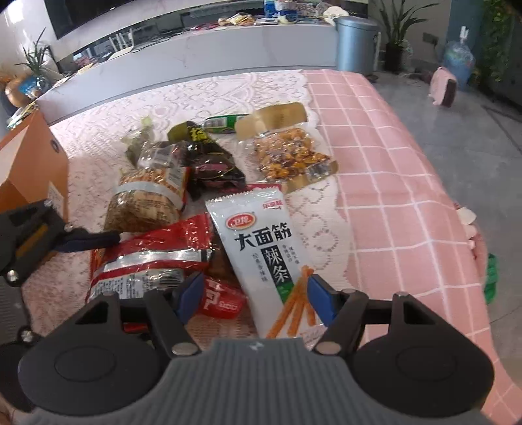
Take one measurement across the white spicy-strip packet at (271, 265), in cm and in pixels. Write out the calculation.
Physical size ~ 5.4 cm
Edge pixels: (238, 279), (306, 252)
Apparent size = sqrt((306 - 238)**2 + (279 - 252)**2) = 73 px
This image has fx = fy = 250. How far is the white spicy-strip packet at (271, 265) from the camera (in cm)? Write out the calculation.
Distance = focal length * physical size / apparent size = 250 * 5.4 / 73 = 18.5 cm
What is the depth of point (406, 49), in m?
1.21
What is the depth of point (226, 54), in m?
1.32
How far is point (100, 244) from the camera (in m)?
0.17
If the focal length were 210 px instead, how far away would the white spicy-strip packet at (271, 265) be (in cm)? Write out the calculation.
Distance = focal length * physical size / apparent size = 210 * 5.4 / 73 = 15.5 cm
